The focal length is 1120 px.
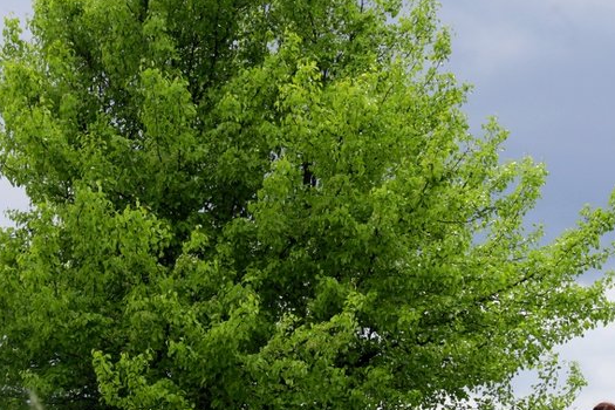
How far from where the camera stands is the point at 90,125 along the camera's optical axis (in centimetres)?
1658

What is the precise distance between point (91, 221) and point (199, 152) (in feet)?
6.86

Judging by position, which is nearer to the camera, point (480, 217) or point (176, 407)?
point (176, 407)

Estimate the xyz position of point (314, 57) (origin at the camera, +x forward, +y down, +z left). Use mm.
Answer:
(16487, -2142, -110)

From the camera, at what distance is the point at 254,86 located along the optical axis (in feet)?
54.3

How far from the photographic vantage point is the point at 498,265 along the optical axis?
16124 millimetres

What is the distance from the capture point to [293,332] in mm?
14019

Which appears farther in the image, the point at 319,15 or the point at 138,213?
the point at 319,15

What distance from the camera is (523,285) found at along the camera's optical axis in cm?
1640

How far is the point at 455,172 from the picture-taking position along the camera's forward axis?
17.7m

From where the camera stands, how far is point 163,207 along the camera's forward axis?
16727 mm

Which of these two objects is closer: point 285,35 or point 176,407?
point 176,407

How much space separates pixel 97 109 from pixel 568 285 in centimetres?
781

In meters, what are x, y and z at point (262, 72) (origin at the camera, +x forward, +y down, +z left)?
(16.42, -1.92, 0.63)

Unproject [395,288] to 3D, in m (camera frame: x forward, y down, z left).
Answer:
(15.51, 1.16, -1.22)

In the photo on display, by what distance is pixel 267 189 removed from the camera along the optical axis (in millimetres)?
15213

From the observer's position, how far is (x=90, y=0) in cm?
1802

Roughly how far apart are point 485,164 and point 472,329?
343 cm

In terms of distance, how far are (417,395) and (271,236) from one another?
291cm

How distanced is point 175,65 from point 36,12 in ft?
8.49

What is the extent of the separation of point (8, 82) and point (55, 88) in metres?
1.34
